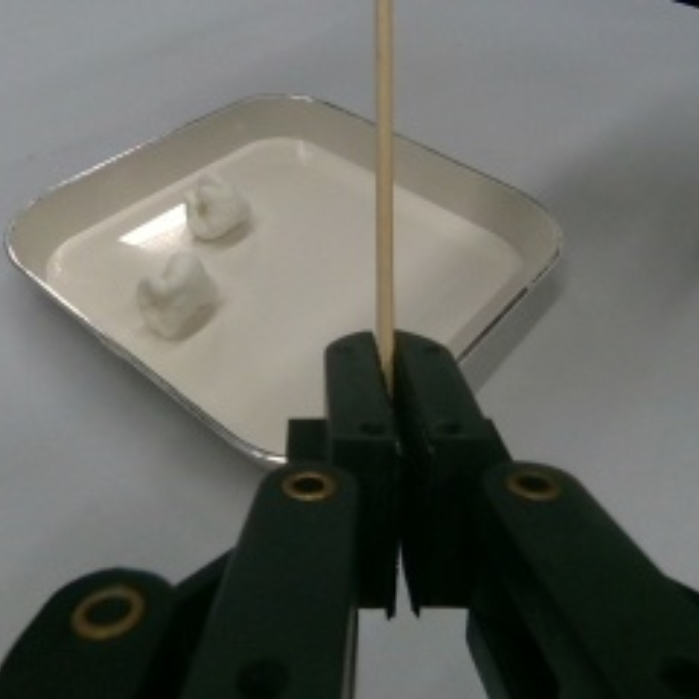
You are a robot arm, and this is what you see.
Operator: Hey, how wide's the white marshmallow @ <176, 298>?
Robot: The white marshmallow @ <176, 298>: about 23 millimetres.
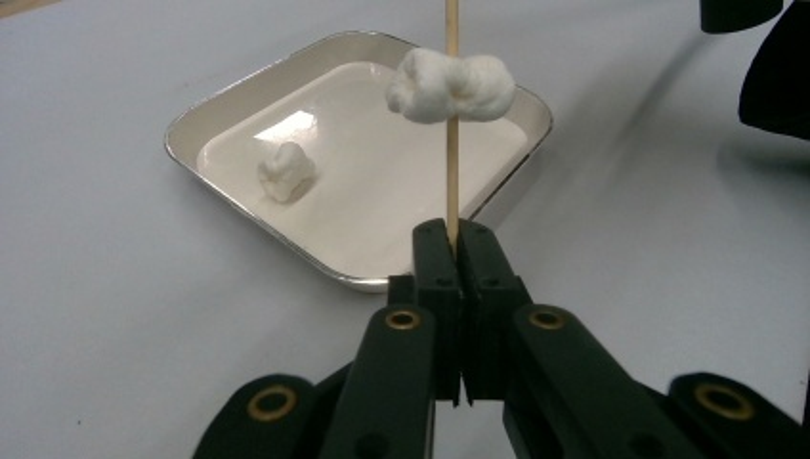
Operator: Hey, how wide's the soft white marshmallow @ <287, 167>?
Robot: The soft white marshmallow @ <287, 167>: about 23 millimetres.
